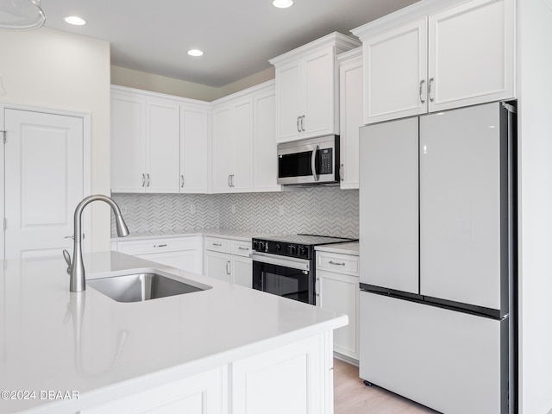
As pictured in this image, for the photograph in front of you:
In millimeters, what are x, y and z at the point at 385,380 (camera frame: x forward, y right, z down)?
(2590, 718, 1135)

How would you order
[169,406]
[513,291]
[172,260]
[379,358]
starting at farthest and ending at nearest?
[172,260] → [379,358] → [513,291] → [169,406]

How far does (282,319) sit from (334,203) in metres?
2.70

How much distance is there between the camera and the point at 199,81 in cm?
512

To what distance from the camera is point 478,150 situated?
6.91 ft

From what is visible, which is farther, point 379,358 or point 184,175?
point 184,175

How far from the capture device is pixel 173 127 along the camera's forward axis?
4648mm

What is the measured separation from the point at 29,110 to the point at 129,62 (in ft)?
4.50

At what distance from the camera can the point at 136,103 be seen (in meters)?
4.35

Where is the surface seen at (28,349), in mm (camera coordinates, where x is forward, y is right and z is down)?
(990, -617, 356)

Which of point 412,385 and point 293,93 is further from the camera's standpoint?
point 293,93

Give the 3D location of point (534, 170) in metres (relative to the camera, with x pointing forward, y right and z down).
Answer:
(2.21, 1.44, -0.20)

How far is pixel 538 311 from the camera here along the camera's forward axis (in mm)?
2232

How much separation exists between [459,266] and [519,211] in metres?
0.42

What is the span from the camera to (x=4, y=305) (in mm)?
1404

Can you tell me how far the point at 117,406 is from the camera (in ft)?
2.77

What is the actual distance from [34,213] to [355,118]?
283 cm

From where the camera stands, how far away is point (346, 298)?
9.91 ft

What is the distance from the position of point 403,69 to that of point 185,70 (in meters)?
2.94

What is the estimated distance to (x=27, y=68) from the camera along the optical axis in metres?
3.37

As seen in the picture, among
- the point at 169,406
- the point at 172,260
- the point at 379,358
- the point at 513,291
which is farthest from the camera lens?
the point at 172,260

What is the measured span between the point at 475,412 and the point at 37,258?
2.66 metres

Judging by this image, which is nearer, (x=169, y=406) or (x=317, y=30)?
(x=169, y=406)
